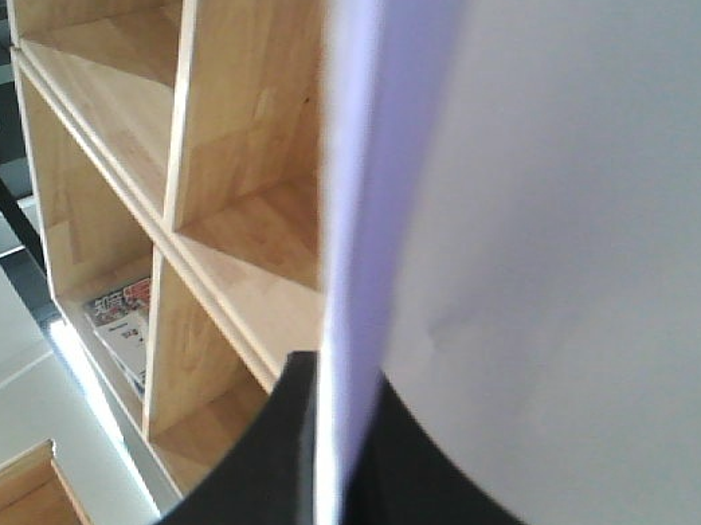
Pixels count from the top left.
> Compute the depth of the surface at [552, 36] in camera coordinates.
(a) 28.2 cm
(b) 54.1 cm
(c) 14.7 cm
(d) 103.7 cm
a
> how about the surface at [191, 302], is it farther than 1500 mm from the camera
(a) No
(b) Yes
a
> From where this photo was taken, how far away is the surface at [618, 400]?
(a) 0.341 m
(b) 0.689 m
a
